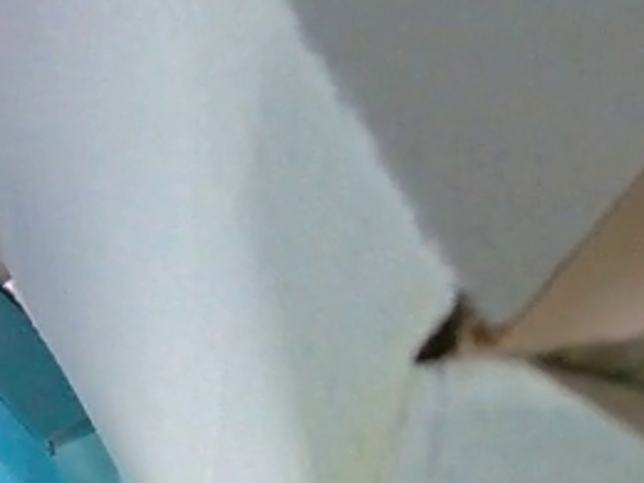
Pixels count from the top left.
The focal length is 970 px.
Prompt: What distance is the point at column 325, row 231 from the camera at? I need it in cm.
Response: 7.8 centimetres

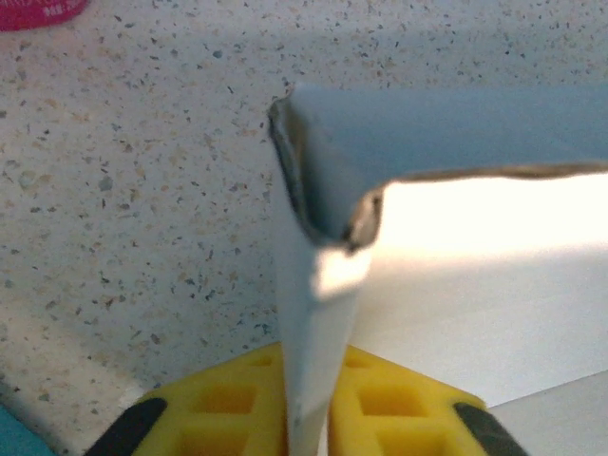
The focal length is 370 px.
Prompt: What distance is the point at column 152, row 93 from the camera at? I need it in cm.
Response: 13.1 centimetres

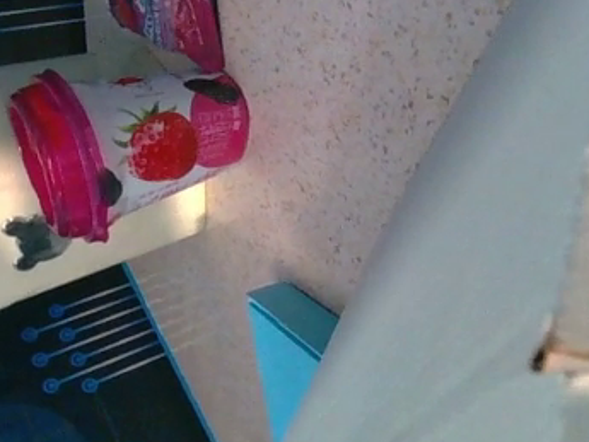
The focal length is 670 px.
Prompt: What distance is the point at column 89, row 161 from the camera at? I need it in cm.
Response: 33.5 centimetres

